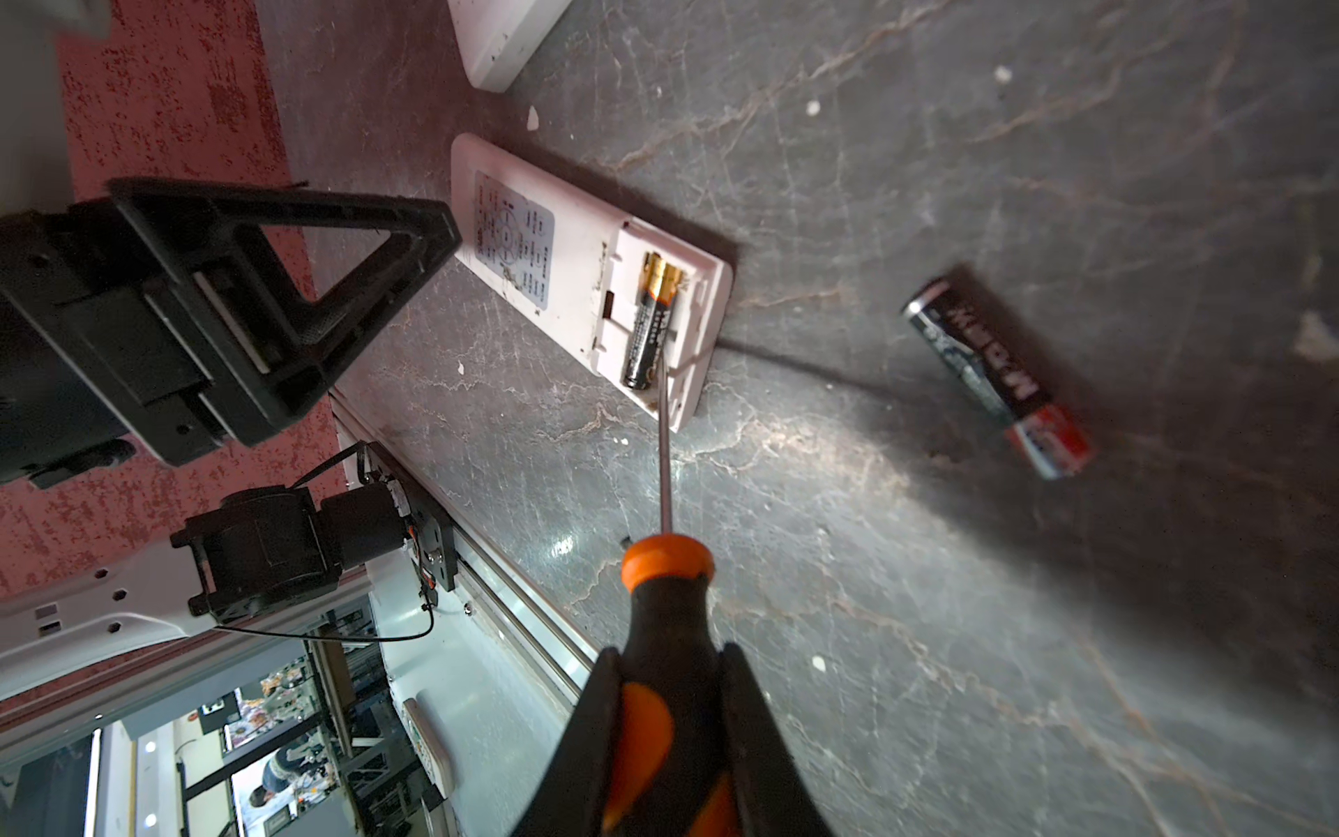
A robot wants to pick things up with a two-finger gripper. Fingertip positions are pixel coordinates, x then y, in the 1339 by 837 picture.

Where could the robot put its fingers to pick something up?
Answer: [[842, 246], [1190, 562]]

